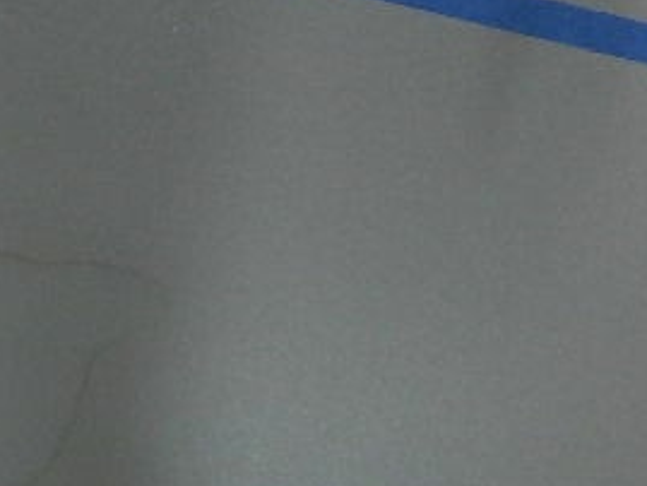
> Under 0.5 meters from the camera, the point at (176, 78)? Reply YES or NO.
YES.
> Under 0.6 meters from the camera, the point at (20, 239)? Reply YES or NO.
YES.
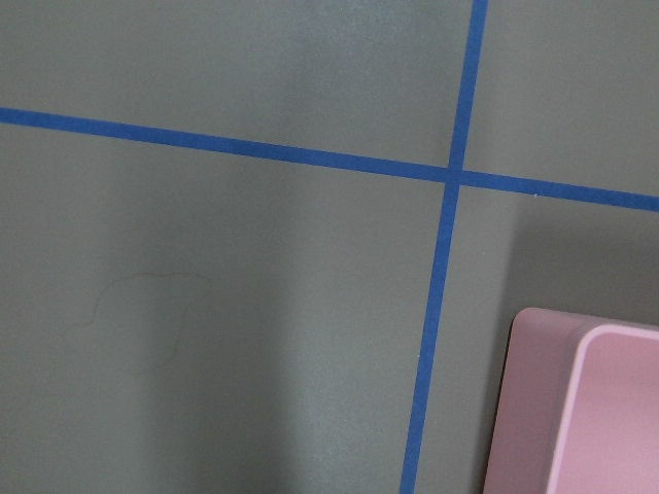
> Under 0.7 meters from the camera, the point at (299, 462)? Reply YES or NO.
YES.
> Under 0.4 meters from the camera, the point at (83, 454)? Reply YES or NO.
YES.
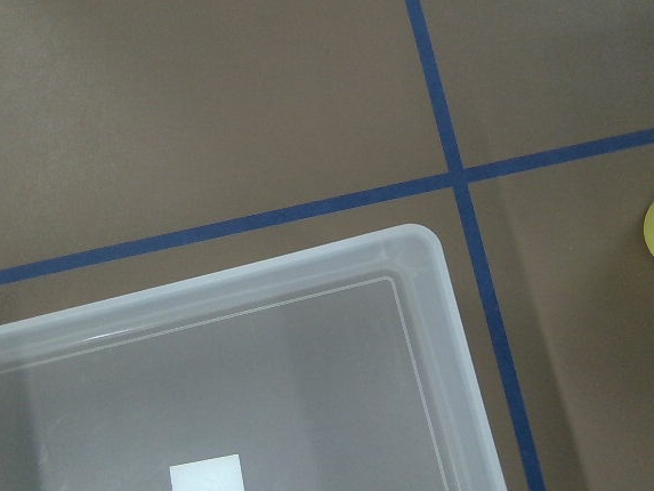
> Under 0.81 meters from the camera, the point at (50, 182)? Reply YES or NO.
YES.
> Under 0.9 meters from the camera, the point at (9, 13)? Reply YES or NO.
YES.
